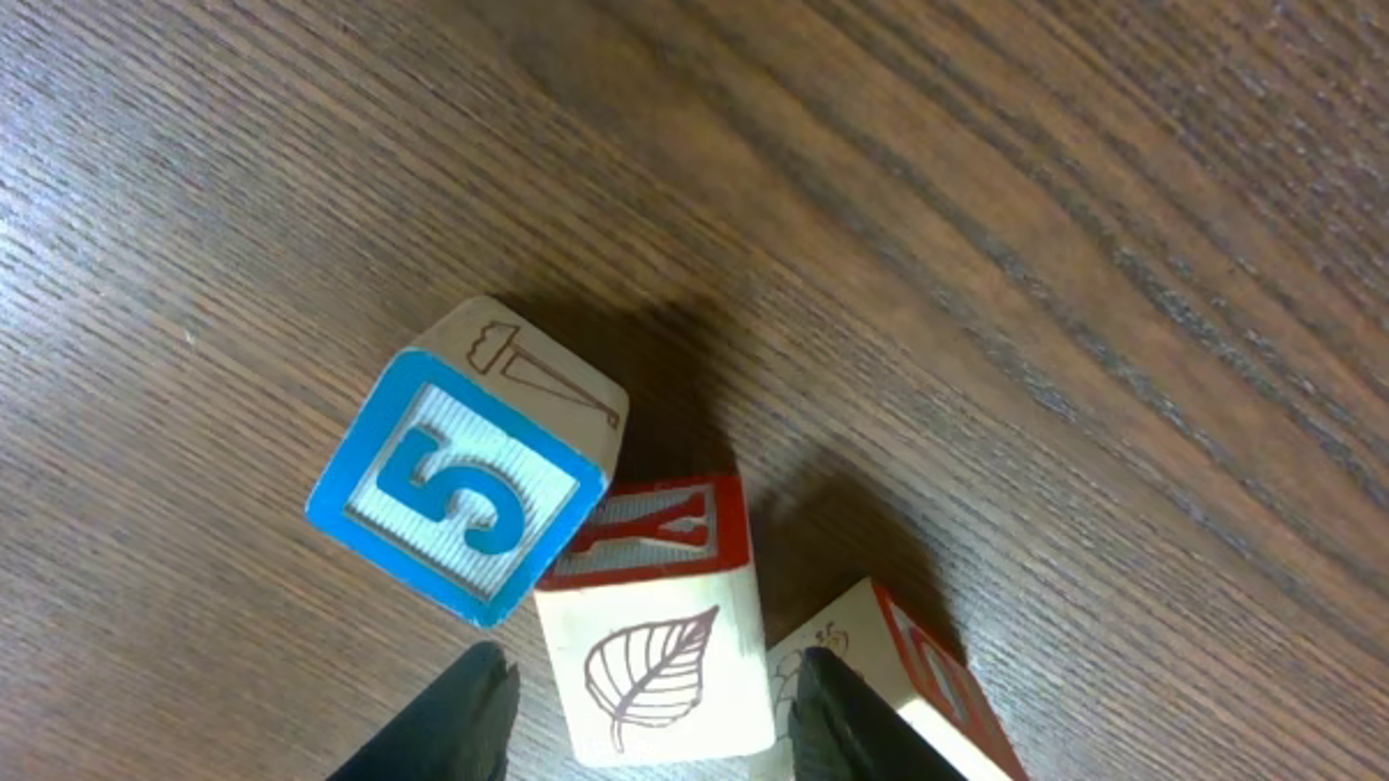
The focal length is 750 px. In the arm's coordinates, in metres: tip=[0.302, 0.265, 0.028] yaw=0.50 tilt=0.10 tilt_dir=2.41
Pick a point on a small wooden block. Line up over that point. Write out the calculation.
Small wooden block: pixel (645, 594)
Where the gripper would land: (648, 650)
Error right in the image ≈ 0.000 m
Error up in the image ≈ 0.008 m
Image right, in the arm's axes = (cos(yaw), sin(yaw)) = (cos(0.50), sin(0.50)) = (0.878, 0.479)
Image up, in the arm's axes = (-sin(yaw), cos(yaw)) = (-0.479, 0.878)
Move = error right × image right + error up × image up = 0.000 × (0.878, 0.479) + 0.008 × (-0.479, 0.878) = (-0.004, 0.007) m
New position = tip + move = (0.302, 0.265) + (-0.004, 0.007) = (0.298, 0.272) m
Distance to move = √((-0.004)² + 0.007²) = 0.008 m
Lined up already (within 0.02 m)? 0.008 < 0.02, so yes
